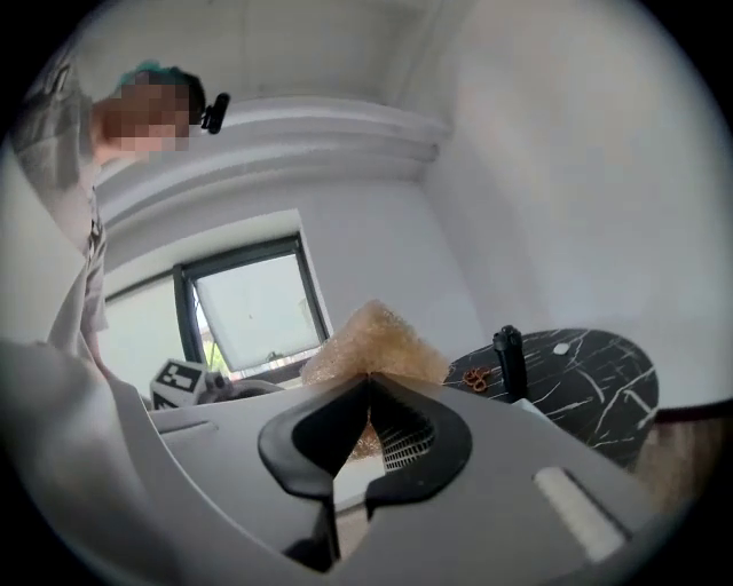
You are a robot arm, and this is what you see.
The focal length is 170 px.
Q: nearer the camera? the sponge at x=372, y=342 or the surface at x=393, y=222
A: The sponge at x=372, y=342
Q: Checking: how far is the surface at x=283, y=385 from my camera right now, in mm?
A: 999 mm
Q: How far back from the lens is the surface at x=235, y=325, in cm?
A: 113.8 cm
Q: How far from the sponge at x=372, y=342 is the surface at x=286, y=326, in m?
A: 1.341 m
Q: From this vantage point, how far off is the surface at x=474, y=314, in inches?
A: 47.4 in
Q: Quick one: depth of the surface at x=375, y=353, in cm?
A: 10.9 cm
